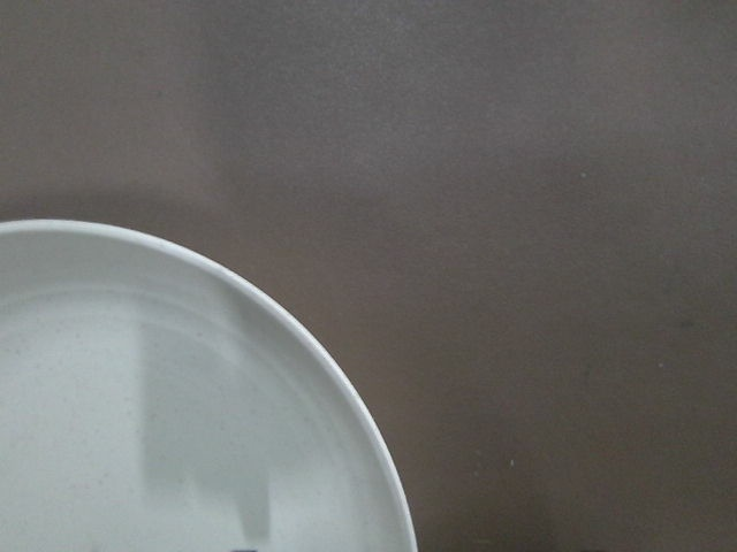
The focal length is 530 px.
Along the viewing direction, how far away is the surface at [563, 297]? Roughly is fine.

Depth: 0.16 m.

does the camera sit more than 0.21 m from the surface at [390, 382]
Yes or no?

no

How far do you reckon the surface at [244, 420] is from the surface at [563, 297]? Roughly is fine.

Around 0.11 m, point to point.

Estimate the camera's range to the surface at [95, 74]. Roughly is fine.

It's roughly 0.17 m from the lens.

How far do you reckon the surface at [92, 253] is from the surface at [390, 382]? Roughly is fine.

Around 0.10 m, point to point.

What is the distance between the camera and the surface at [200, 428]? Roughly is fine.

I'd say 0.17 m.

